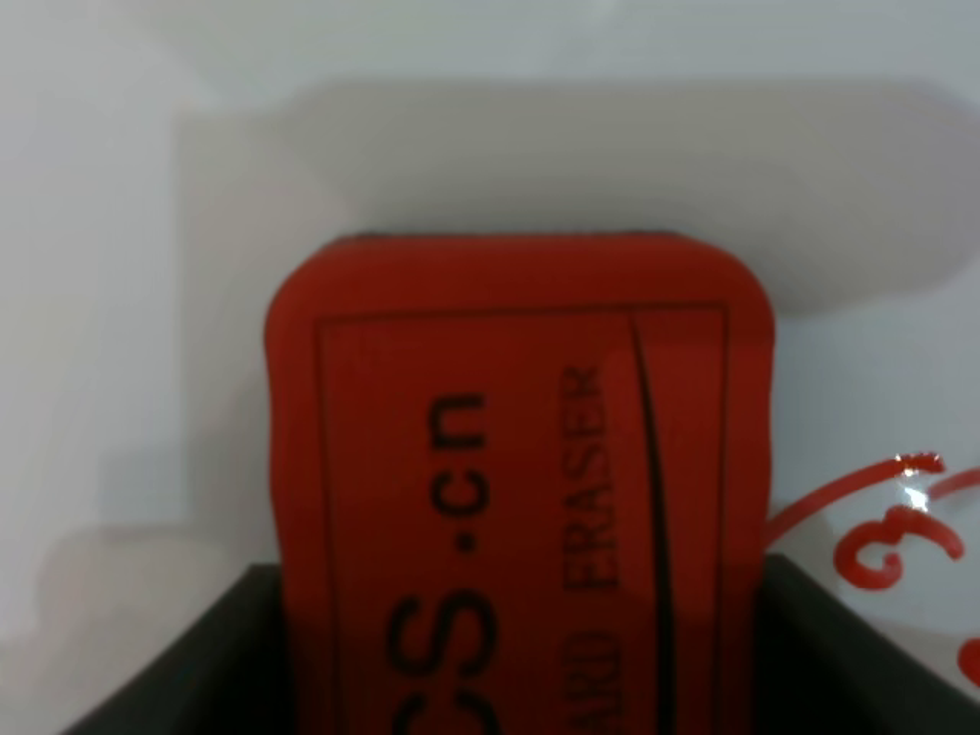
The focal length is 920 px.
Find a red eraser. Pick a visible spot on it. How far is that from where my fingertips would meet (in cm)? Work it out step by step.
Where the fingertips would meet: at (523, 610), depth ≈ 12.0 cm
Red eraser: at (522, 420), depth ≈ 9.8 cm
Ahead = object depth - fingertip depth = 9.8 - 12.0 = -2.2 cm
Right of the fingertips ≈ -0.1 cm
Down from the fingertips ≈ -2.6 cm
Distance = √(ahead² + right² + down²) = √((-2.2)² + (-0.1)² + (-2.6)²) = 3.4 cm
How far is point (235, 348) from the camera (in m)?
0.124
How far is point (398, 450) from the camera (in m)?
0.098
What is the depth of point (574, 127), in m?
0.118
